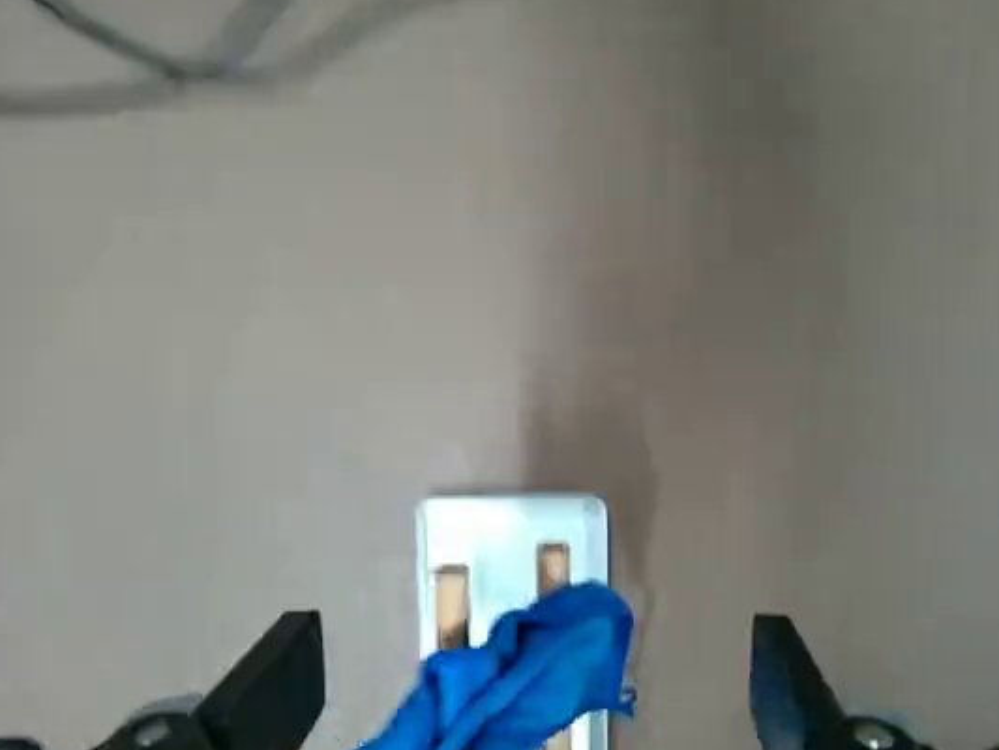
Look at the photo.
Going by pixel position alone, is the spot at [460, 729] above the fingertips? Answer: No
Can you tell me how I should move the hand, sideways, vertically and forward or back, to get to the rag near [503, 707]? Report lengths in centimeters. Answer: Left by 2.2 cm, down by 8.3 cm, forward by 10.5 cm
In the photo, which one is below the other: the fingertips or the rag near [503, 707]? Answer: The rag near [503, 707]
